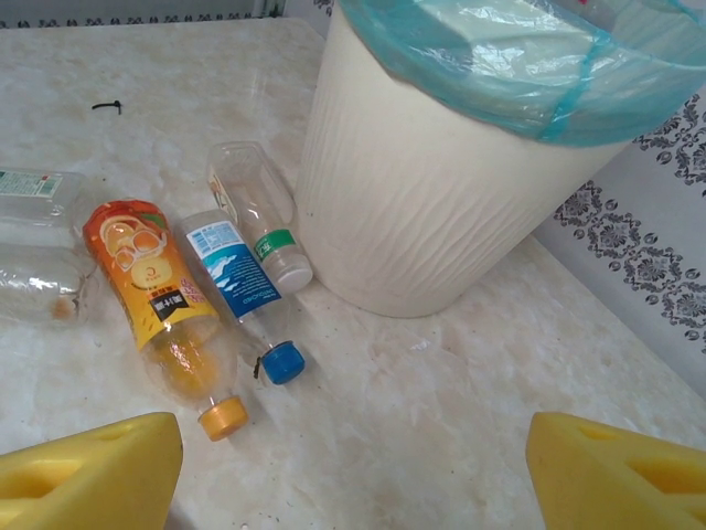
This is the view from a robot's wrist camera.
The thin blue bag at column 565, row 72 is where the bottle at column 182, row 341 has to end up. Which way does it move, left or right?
right

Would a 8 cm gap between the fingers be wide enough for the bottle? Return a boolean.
true

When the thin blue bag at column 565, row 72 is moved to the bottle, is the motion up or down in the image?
down

